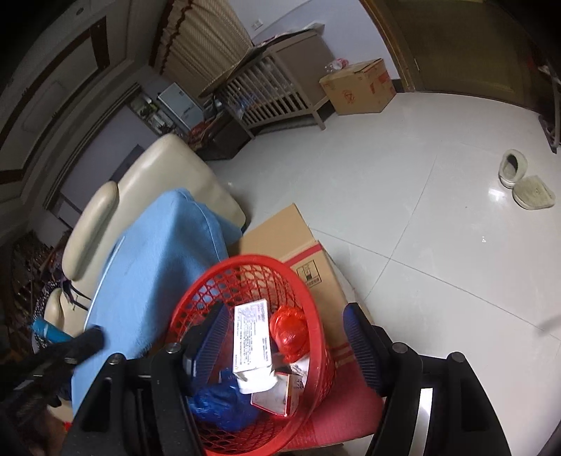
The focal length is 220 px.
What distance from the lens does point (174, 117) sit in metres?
3.552

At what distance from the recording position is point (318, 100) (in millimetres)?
1478

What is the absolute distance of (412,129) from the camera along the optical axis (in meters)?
1.029

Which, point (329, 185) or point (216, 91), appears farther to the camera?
point (216, 91)

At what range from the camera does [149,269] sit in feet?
1.013

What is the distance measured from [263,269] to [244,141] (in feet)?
8.843

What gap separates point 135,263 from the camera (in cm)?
39.2

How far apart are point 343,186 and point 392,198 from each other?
0.302 metres

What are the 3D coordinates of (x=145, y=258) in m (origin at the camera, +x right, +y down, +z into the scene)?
(-0.272, 0.024, 0.360)

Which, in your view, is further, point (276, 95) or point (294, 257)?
point (276, 95)

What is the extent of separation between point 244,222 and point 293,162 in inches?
24.80

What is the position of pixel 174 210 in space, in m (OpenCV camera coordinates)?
(-0.229, -0.076, 0.405)

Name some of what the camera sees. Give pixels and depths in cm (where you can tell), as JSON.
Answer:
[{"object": "crumpled red plastic bag", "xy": [289, 332], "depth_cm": 21.4}, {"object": "white printed paper box", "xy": [252, 338]}, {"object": "round red plastic mesh basket", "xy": [317, 336]}, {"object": "crumpled blue plastic bag", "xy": [220, 407], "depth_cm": 17.1}]

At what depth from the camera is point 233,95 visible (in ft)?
6.114

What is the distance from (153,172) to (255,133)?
208.1cm

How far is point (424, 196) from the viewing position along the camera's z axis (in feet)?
2.562

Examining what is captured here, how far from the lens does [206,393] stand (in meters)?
0.178

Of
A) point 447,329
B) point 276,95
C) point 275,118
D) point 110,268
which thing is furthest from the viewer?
point 275,118
